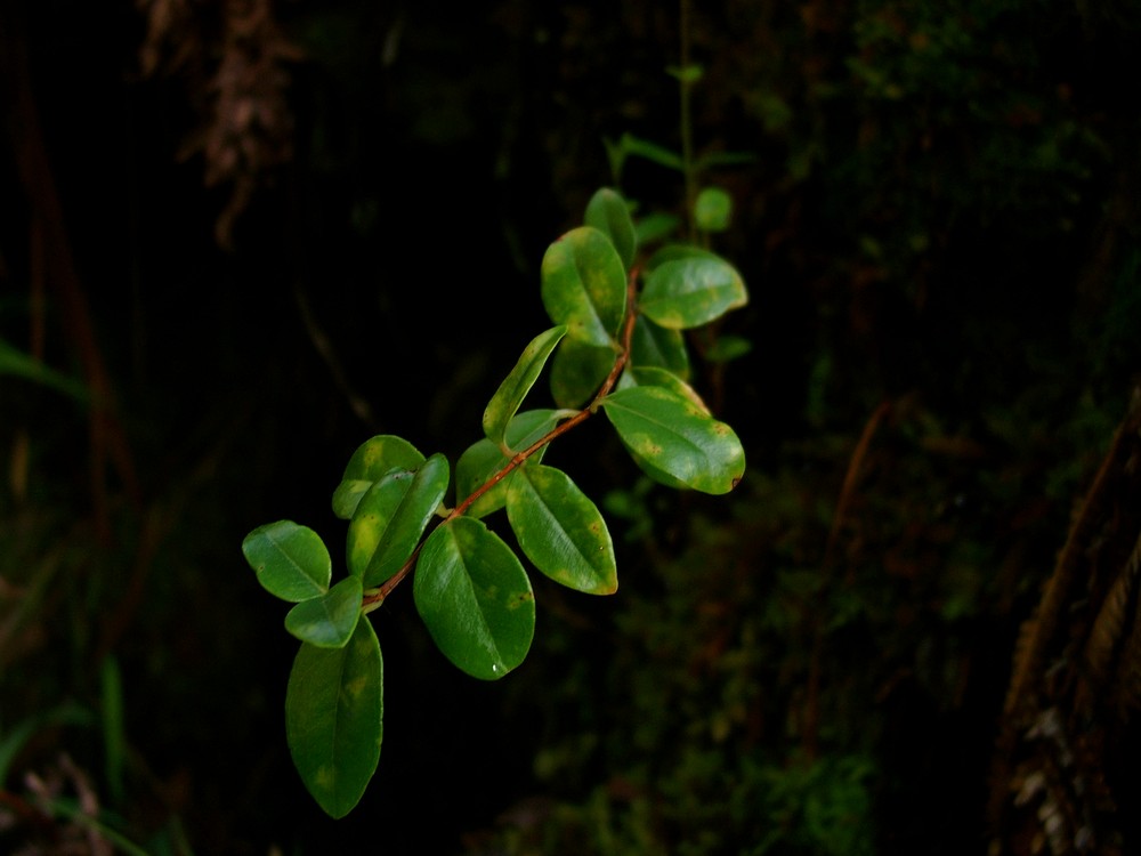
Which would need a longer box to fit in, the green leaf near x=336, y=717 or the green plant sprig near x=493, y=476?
green plant sprig
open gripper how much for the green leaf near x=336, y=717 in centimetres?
1.8
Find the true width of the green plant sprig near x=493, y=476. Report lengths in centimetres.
5.6
